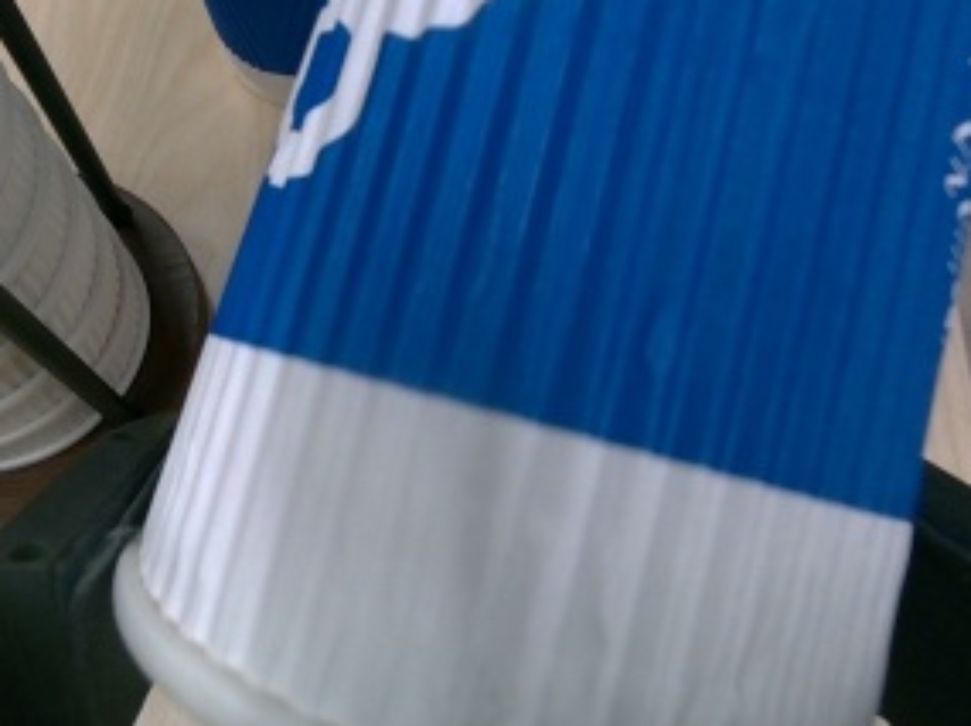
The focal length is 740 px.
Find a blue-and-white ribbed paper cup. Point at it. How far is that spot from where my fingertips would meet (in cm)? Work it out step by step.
Where the fingertips would meet: pixel (476, 451), depth: about 11.4 cm
Blue-and-white ribbed paper cup: pixel (509, 581), depth: about 5.4 cm
Ahead = object depth - fingertip depth = 5.4 - 11.4 = -6.0 cm
Right of the fingertips: about -0.3 cm
Down from the fingertips: about 0.6 cm
Total distance = sqrt(ahead^2 + right^2 + down^2) = sqrt((-6.0)^2 + (-0.3)^2 + 0.6^2) = 6.0 cm
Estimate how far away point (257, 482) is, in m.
0.06
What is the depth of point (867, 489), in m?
0.06
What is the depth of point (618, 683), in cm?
5.3
